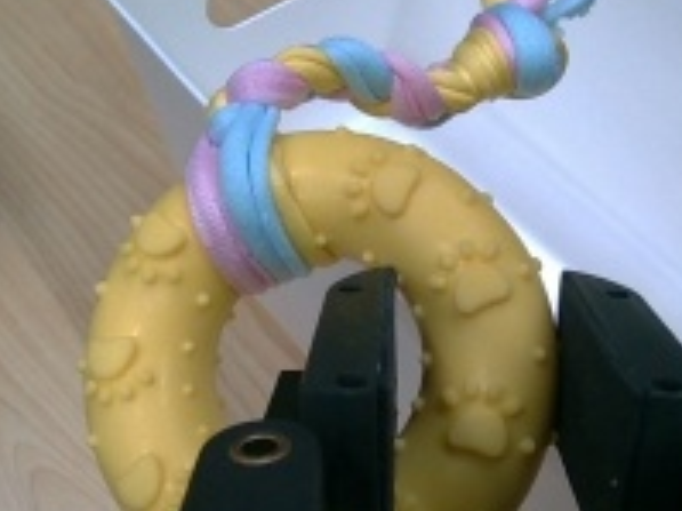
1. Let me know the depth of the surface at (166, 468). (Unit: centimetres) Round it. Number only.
10
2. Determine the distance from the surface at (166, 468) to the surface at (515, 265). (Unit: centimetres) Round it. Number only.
5
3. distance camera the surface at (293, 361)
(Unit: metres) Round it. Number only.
0.33
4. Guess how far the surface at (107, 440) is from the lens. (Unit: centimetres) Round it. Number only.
10
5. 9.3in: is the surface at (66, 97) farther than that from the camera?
Yes
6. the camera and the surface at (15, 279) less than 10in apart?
No
